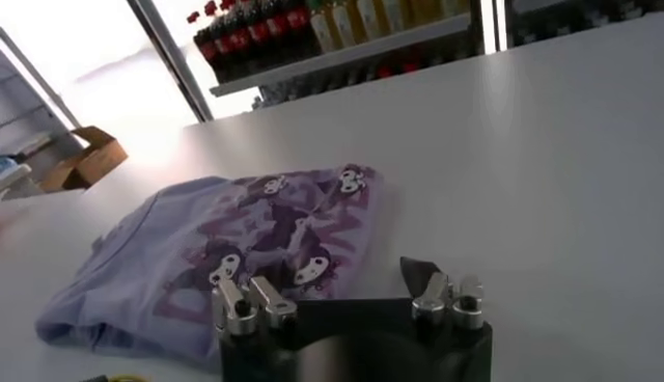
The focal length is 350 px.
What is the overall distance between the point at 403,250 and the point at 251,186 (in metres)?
0.156

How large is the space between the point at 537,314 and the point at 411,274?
72mm

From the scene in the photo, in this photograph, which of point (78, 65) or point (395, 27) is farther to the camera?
point (78, 65)

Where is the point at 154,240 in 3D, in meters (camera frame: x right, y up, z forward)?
(-0.176, -0.044, 0.332)

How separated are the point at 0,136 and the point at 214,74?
2216 mm

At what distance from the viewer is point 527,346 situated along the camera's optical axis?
6.78 inches

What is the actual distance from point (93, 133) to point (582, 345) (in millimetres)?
3004

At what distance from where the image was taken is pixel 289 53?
110.0 centimetres

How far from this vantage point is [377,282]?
0.231m

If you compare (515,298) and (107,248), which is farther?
(107,248)

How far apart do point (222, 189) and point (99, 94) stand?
258.3 cm

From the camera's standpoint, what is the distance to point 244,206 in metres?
0.303

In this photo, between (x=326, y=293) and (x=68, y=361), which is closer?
(x=326, y=293)

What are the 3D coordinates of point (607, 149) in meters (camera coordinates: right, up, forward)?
(0.202, 0.034, 0.253)

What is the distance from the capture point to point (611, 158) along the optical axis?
24.6 centimetres

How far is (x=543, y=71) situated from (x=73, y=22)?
2563mm

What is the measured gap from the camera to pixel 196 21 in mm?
1139

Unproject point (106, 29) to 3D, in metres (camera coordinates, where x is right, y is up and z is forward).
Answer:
(-1.327, 0.956, 1.972)

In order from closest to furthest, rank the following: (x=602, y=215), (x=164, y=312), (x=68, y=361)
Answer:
1. (x=602, y=215)
2. (x=164, y=312)
3. (x=68, y=361)

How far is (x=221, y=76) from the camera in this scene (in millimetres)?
1220

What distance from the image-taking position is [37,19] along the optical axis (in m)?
2.066

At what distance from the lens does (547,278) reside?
0.195 m

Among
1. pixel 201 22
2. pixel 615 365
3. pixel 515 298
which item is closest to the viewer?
pixel 615 365
